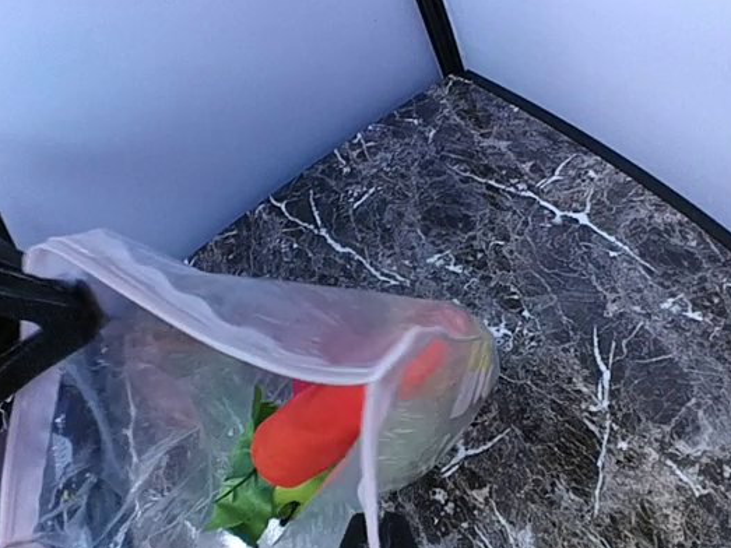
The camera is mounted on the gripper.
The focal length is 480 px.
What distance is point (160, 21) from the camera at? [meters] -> Point (160, 21) appears at a camera distance of 0.518 meters.
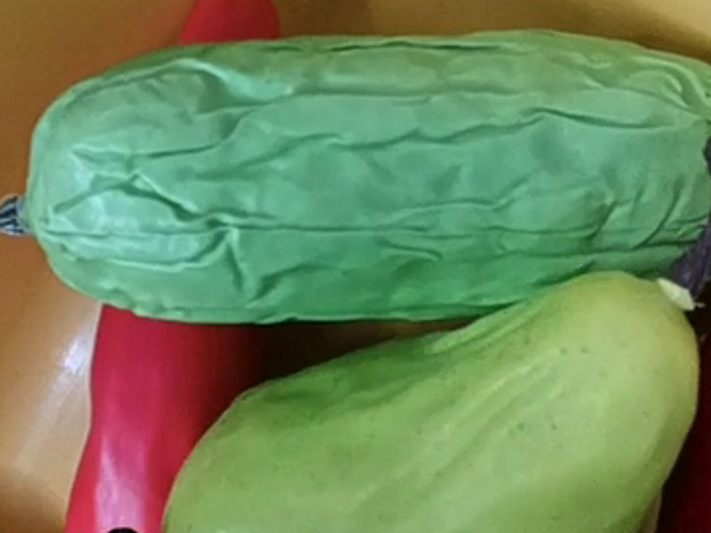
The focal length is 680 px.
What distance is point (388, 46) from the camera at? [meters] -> Point (388, 46) appears at a camera distance of 0.077 meters.
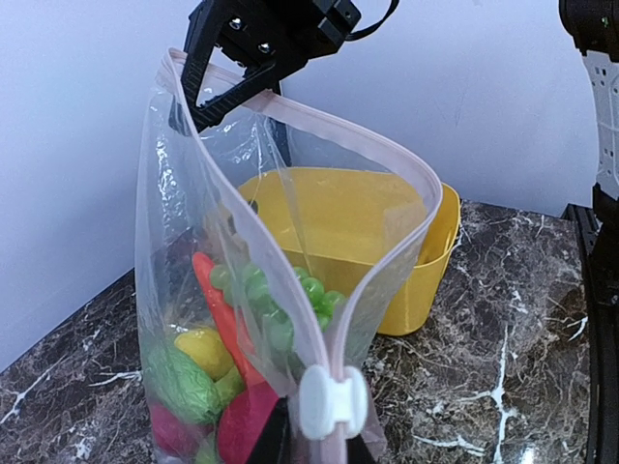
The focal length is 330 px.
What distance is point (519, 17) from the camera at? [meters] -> Point (519, 17) appears at a camera distance of 0.431 meters.
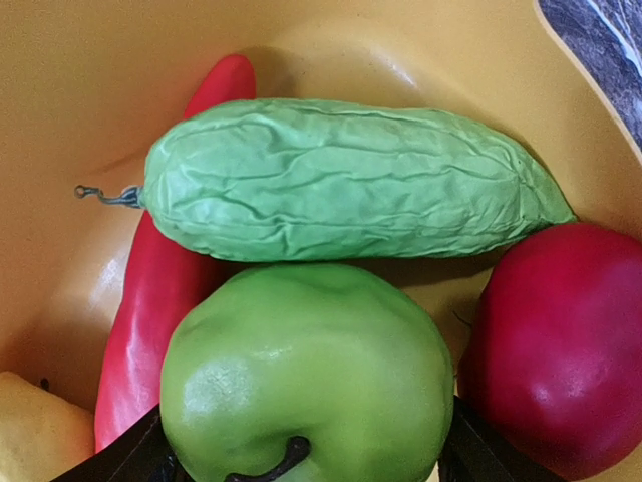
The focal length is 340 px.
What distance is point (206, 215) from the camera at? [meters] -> Point (206, 215) appears at a camera distance of 0.069 meters.
